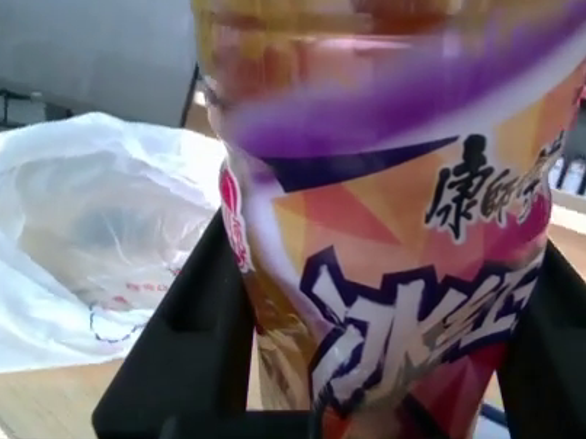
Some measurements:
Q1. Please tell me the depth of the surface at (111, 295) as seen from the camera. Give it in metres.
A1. 0.481 metres

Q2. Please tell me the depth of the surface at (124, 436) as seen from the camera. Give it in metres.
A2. 0.066 metres

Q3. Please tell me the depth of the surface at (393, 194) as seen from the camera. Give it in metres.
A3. 0.063 metres

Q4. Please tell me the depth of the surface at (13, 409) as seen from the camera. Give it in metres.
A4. 0.338 metres

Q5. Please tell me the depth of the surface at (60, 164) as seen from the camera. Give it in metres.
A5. 0.522 metres

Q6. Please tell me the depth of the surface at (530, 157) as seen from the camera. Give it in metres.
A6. 0.064 metres

